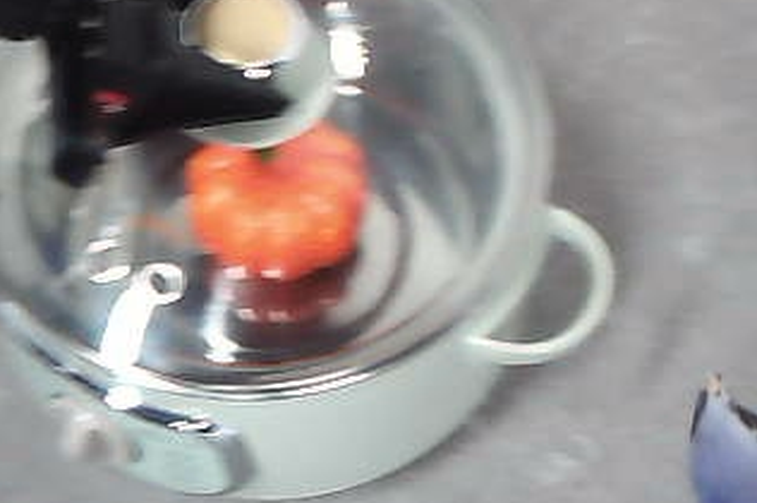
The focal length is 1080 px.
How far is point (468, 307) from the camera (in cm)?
40.0
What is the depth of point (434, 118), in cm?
50.8
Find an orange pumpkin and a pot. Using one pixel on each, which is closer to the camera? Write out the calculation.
Orange pumpkin: pixel (276, 211), depth ≈ 45.6 cm
Pot: pixel (195, 379), depth ≈ 38.5 cm
Compare the depths: 38.5 < 45.6
Answer: pot
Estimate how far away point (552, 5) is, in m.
0.65
